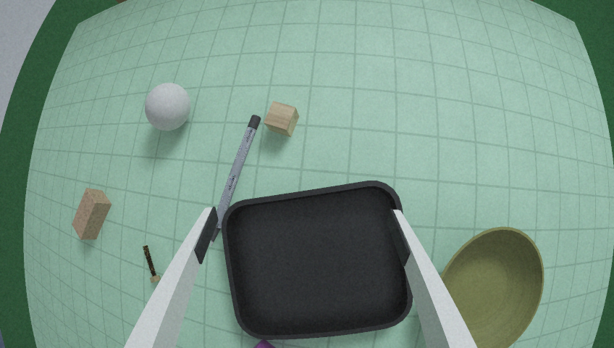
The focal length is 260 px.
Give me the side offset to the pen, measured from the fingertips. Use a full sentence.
To be in line with the pen, the fingertips should slide 7.1 cm left.
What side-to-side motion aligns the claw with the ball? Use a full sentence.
Measured left/right from the fingertips, the ball sits 14.6 cm left.
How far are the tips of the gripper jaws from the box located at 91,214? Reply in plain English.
Distance from the fingertips to the box located at 91,214: 32.3 cm.
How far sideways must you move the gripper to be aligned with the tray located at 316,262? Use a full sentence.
In the left-right direction, the tray is displaced from the claw by 1.1 cm right.
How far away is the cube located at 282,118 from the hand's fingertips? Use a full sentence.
From the fingertips, the distance to the cube located at 282,118 comes to 15.5 cm.
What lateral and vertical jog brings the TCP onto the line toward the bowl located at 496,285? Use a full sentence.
To face the bowl head-on, the hand should translate 20.8 cm right and 13.8 cm down.
